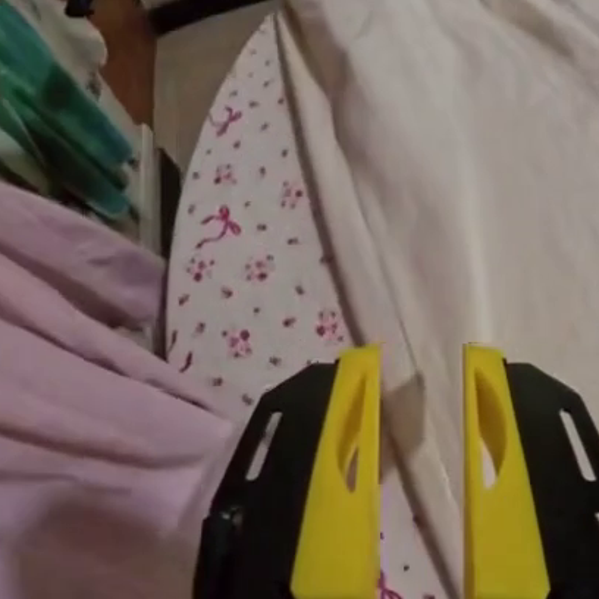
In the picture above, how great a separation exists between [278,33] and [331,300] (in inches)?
10.60

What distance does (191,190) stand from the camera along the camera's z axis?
31.5 centimetres

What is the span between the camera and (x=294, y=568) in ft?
0.204

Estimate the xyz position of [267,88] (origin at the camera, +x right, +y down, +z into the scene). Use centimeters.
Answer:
(-3.3, -17.4, 33.1)

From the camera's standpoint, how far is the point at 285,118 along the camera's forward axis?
31.4 centimetres

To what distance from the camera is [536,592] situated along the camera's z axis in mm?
47

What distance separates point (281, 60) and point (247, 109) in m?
0.058

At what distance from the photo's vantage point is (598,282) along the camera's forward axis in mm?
216

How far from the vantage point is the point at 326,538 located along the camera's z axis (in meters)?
0.066

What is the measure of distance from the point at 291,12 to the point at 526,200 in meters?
0.285

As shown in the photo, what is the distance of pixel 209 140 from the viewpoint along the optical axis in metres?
0.327

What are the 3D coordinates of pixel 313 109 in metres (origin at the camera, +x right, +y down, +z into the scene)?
(0.005, -0.144, 0.304)

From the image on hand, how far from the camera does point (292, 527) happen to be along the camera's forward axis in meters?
0.070

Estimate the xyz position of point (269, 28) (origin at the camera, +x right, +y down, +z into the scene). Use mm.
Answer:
(-43, -261, 368)

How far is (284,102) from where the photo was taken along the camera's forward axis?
32.0cm
